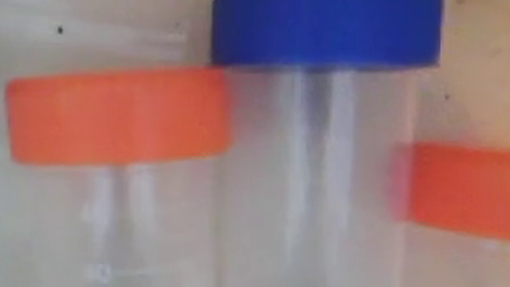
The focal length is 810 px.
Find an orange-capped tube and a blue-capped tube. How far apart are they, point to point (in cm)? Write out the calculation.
Orange-capped tube: pixel (120, 118), depth: about 11.6 cm
Blue-capped tube: pixel (325, 15), depth: about 11.1 cm
Offset in the image plane: about 3.1 cm
Depth offset = 11.6 - 11.1 = 0.5 cm
Distance = sqrt(offset in the image plane^2 + depth offset^2) = sqrt(3.1^2 + 0.5^2) = 3.1 cm
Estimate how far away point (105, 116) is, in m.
0.12
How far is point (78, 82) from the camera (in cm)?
11.5
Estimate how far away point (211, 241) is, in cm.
14.6
